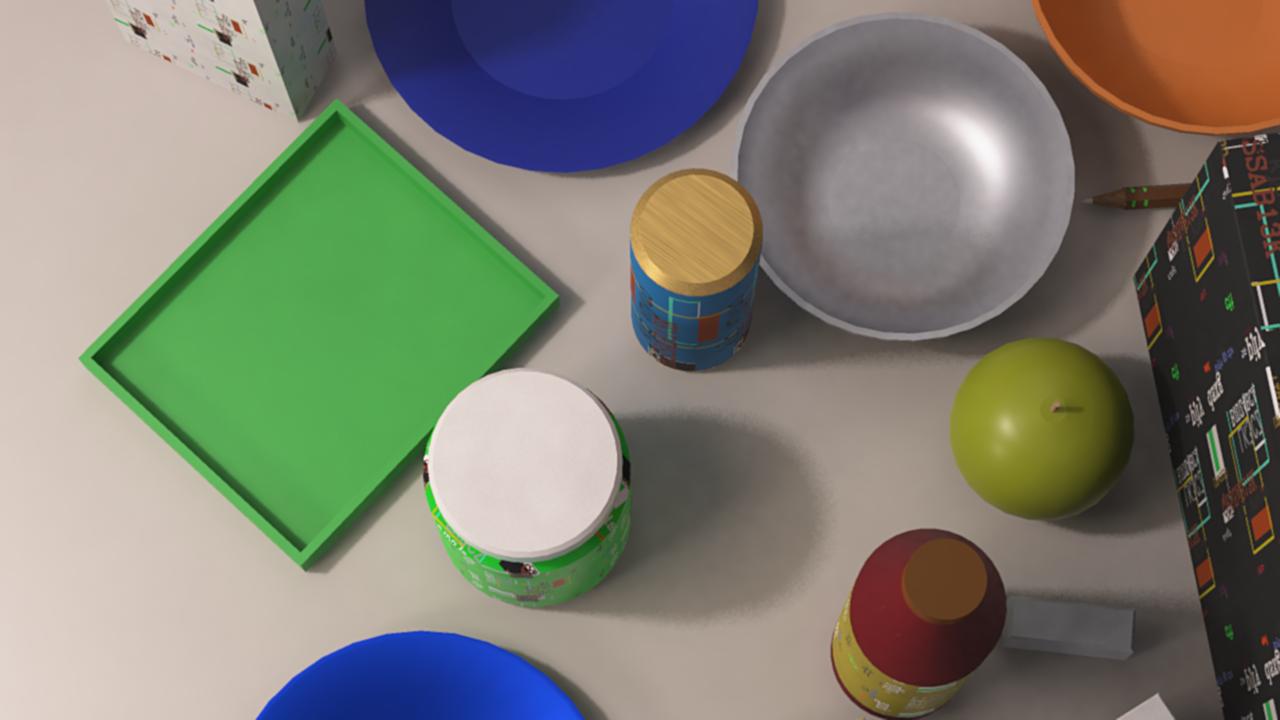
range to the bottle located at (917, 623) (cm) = 103
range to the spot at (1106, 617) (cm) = 117
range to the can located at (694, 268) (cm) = 110
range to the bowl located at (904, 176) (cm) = 124
